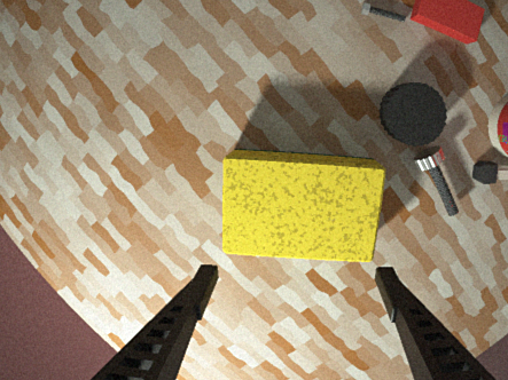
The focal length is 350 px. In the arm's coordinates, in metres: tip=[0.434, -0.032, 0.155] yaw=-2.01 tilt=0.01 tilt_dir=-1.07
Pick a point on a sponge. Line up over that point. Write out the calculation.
Sponge: pixel (301, 205)
Going straight down, the gripper lands at: (296, 205)
Error right in the picture ≈ 0.003 m
Error up in the picture ≈ 0.000 m
Picture right, in the arm's axes = (cos(yaw), sin(yaw)) = (cos(-2.01), sin(-2.01)) = (-0.425, -0.905)
Picture up, in the arm's axes = (-sin(yaw), cos(yaw)) = (0.905, -0.425)
Move = error right · picture right + error up · picture up = 0.003 · (-0.425, -0.905) + 0.000 · (0.905, -0.425) = (-0.001, -0.003) m
Target = tip + move = (0.434, -0.032) + (-0.001, -0.003) = (0.433, -0.035) m
Length of the move = √((-0.001)² + (-0.003)²) = 0.003 m
Lined up already (within 0.02 m)? 0.003 < 0.02, so yes
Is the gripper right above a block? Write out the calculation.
Block: pixel (450, 17)
Going straight down, the gripper lands at: (296, 205)
Error right in the picture ≈ 0.114 m
Error up in the picture ≈ 0.142 m
Picture right, in the arm's axes = (cos(yaw), sin(yaw)) = (cos(-2.01), sin(-2.01)) = (-0.425, -0.905)
Picture up, in the arm's axes = (-sin(yaw), cos(yaw)) = (0.905, -0.425)
Move = error right · picture right + error up · picture up = 0.114 · (-0.425, -0.905) + 0.142 · (0.905, -0.425) = (0.080, -0.164) m
Target = tip + move = (0.434, -0.032) + (0.080, -0.164) = (0.514, -0.196) m
Length of the move = √(0.080² + (-0.164)²) = 0.182 m
Lined up (within 0.02 m)? 0.182 ≥ 0.02, so no
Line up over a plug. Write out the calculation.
Plug: pixel (490, 172)
Going straight down, the gripper lands at: (296, 205)
Error right in the picture ≈ 0.158 m
Error up in the picture ≈ 0.023 m
Picture right, in the arm's axes = (cos(yaw), sin(yaw)) = (cos(-2.01), sin(-2.01)) = (-0.425, -0.905)
Picture up, in the arm's axes = (-sin(yaw), cos(yaw)) = (0.905, -0.425)
Move = error right · picture right + error up · picture up = 0.158 · (-0.425, -0.905) + 0.023 · (0.905, -0.425) = (-0.046, -0.153) m
Target = tip + move = (0.434, -0.032) + (-0.046, -0.153) = (0.388, -0.185) m
Length of the move = √((-0.046)² + (-0.153)²) = 0.160 m
Lined up already (within 0.02 m)? 0.160 ≥ 0.02, so no
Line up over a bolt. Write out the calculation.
Bolt: pixel (431, 163)
Going straight down, the gripper lands at: (296, 205)
Error right in the picture ≈ 0.101 m
Error up in the picture ≈ 0.030 m
Picture right, in the arm's axes = (cos(yaw), sin(yaw)) = (cos(-2.01), sin(-2.01)) = (-0.425, -0.905)
Picture up, in the arm's axes = (-sin(yaw), cos(yaw)) = (0.905, -0.425)
Move = error right · picture right + error up · picture up = 0.101 · (-0.425, -0.905) + 0.030 · (0.905, -0.425) = (-0.016, -0.104) m
Target = tip + move = (0.434, -0.032) + (-0.016, -0.104) = (0.418, -0.136) m
Length of the move = √((-0.016)² + (-0.104)²) = 0.105 m
Lined up already (within 0.02 m)? 0.105 ≥ 0.02, so no
